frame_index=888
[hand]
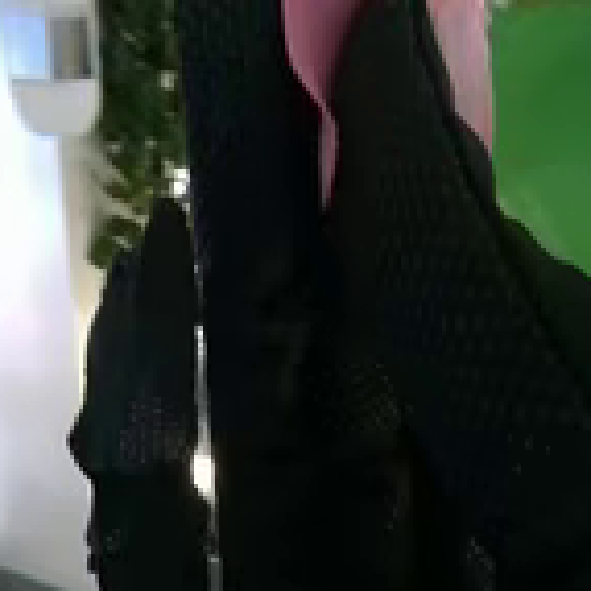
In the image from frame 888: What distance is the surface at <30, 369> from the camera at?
2.91 m
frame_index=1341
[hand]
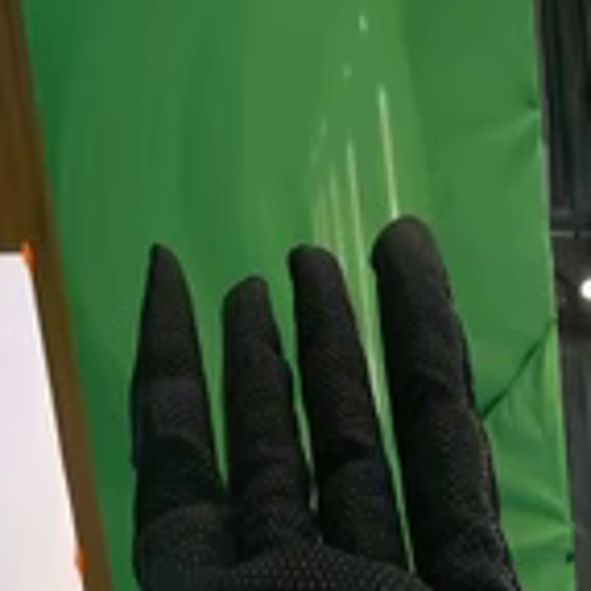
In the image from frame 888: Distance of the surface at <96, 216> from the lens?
2.96 m
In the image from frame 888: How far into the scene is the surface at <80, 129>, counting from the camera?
2.66 m
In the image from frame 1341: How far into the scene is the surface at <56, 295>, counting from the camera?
0.47 m
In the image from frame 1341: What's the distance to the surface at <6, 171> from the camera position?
0.42 m
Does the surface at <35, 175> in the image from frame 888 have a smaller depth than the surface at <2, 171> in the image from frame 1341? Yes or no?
no
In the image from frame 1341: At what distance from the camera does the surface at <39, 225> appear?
0.46 m
